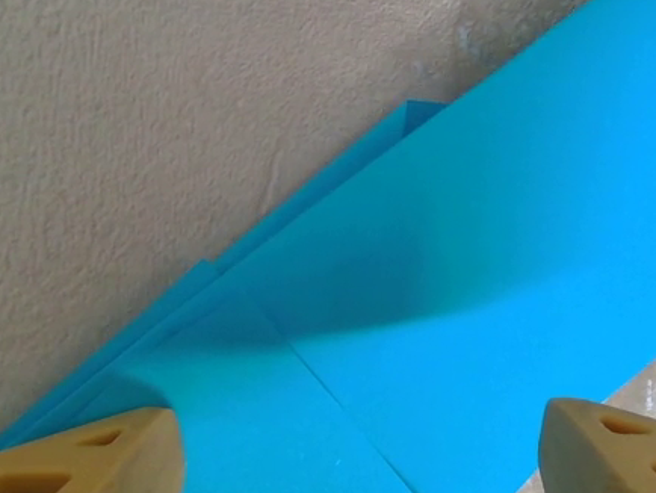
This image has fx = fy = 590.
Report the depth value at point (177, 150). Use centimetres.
I'd say 9.0 centimetres.
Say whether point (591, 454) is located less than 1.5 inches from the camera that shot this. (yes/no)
No.
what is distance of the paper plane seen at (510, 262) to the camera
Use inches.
Looks like 4.6 inches.
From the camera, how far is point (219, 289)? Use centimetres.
Looks like 9.6 centimetres.
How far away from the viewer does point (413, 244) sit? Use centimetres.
The camera is 10.8 centimetres from point (413, 244).
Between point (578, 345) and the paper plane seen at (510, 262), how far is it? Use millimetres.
I'd say 32 millimetres.
